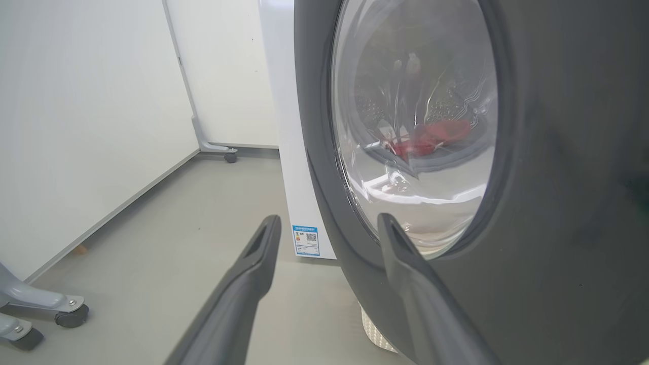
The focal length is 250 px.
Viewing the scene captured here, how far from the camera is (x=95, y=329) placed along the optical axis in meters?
0.438

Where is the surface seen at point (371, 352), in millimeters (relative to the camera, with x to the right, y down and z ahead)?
(94, 320, 491)

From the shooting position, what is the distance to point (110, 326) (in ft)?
1.468

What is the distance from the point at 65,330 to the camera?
16.79 inches

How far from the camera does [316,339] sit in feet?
1.626

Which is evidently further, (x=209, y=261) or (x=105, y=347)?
(x=209, y=261)

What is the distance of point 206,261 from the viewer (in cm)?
59.9

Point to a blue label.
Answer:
(305, 241)

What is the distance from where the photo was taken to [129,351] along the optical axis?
0.422 metres

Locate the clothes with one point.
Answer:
(431,137)

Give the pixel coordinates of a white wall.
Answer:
(76, 127)

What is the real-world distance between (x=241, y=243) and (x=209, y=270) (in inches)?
4.10

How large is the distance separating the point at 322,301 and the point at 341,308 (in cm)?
4.5

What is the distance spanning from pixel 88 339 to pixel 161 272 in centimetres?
16.7

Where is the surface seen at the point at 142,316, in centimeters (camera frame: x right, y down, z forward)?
(-36.0, 24.3, 47.3)

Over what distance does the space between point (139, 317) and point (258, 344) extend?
0.242 metres

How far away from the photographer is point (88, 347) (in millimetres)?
413
